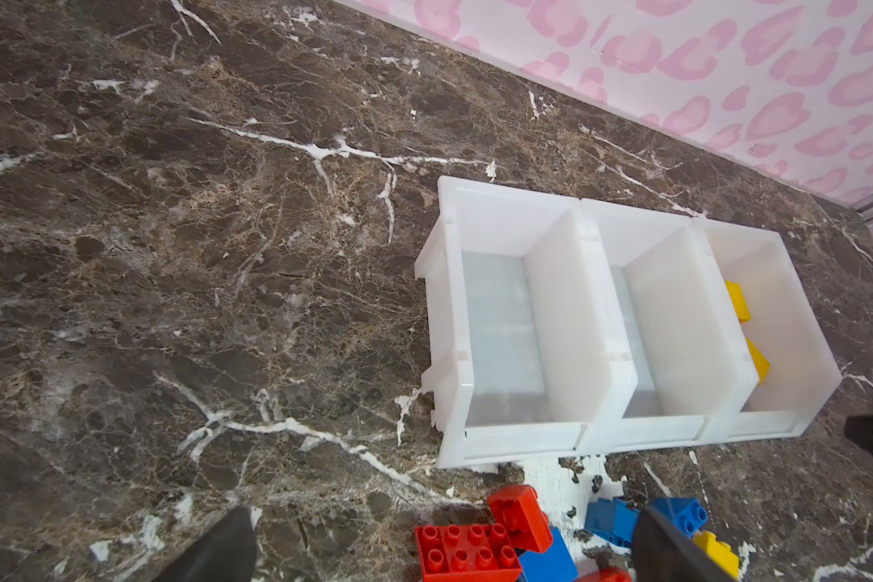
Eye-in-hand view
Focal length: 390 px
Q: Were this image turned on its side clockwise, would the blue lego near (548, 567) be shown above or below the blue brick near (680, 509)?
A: above
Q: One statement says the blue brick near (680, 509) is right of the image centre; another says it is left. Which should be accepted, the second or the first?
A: the first
